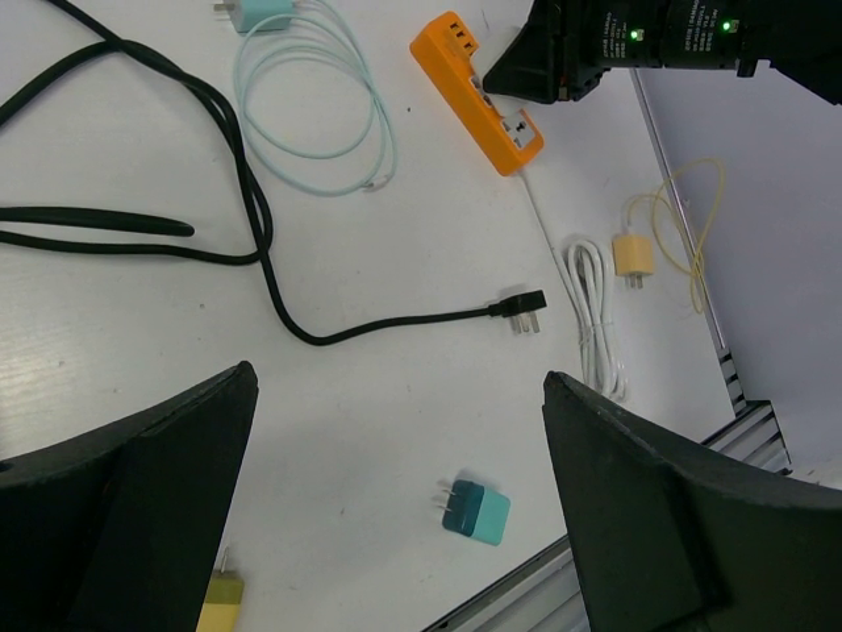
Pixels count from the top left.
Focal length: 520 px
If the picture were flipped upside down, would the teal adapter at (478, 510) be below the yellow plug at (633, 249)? no
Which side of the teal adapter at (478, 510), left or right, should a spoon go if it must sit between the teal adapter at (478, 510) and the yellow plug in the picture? right
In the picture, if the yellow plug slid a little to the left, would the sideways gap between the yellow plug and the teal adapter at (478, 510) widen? no
